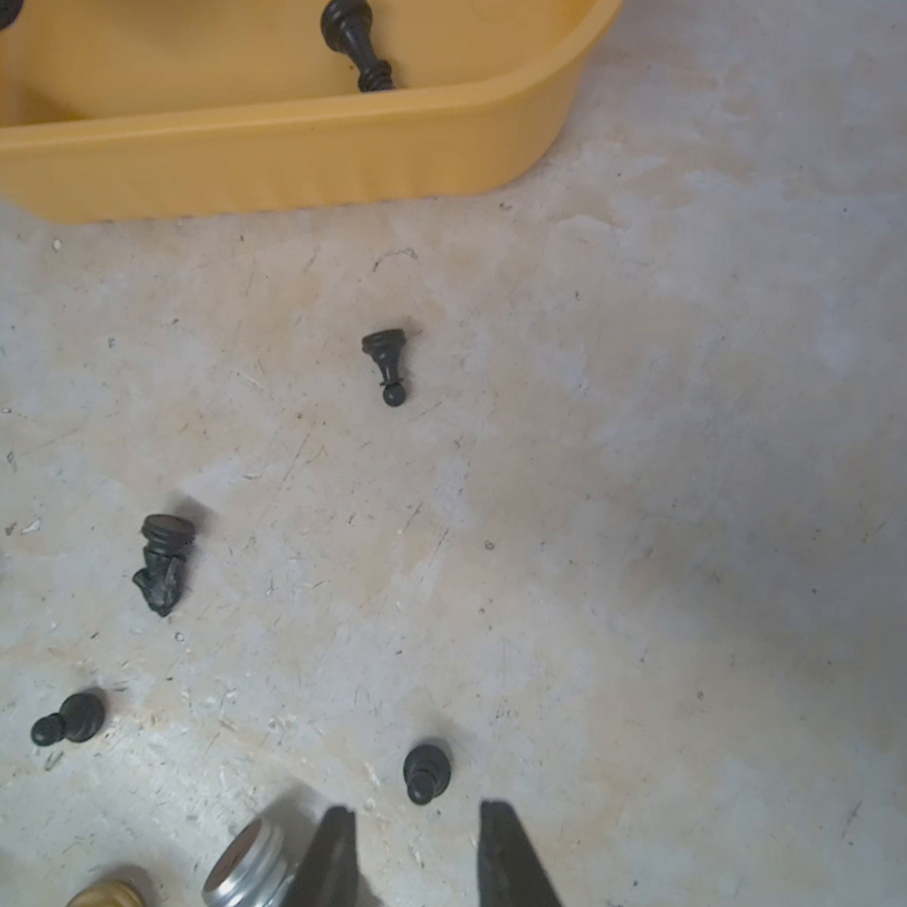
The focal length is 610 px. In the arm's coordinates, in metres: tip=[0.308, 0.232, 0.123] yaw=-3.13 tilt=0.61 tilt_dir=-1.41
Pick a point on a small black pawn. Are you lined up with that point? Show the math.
Small black pawn: pixel (427, 773)
Where the gripper would land, going straight down: (458, 671)
Error right in the picture ~ -0.009 m
Error up in the picture ~ -0.028 m
Picture right, in the arm's axes = (cos(yaw), sin(yaw)) = (cos(-3.13), sin(-3.13)) = (-1.000, -0.012)
Picture up, in the arm's axes = (-sin(yaw), cos(yaw)) = (0.012, -1.000)
Move = error right * picture right + error up * picture up = -0.009 * (-1.000, -0.012) + (-0.028) * (0.012, -1.000) = (0.009, 0.028) m
New position = tip + move = (0.308, 0.232) + (0.009, 0.028) = (0.317, 0.260) m
Distance to move = sqrt(0.009**2 + 0.028**2) = 0.029 m
Lined up (within 0.02 m)? 0.029 >= 0.02, so no
